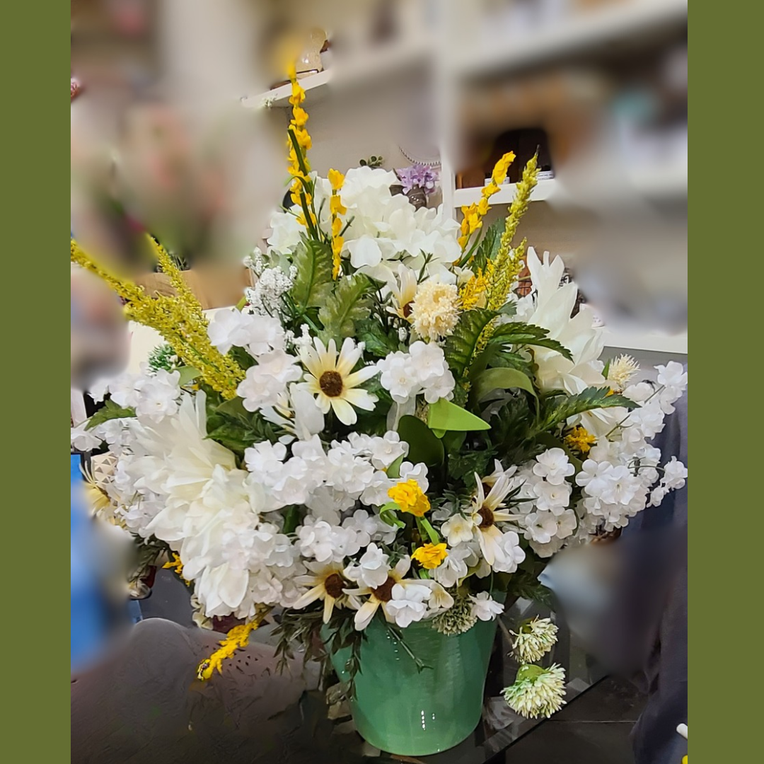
Query: What's the camera depth reading for the yellow snapdragon spike at pixel (172, 319) in mm? Number only.
Result: 817
Query: What's the camera depth reading for the floral arrangement in mm? Number only.
Result: 862
Query: What's the camera depth reading for the green ceramic vase in mm? Number only.
Result: 902
Query: What's the camera depth reading for the green leaf at pixel (579, 406) in mm? Number only.
Result: 847
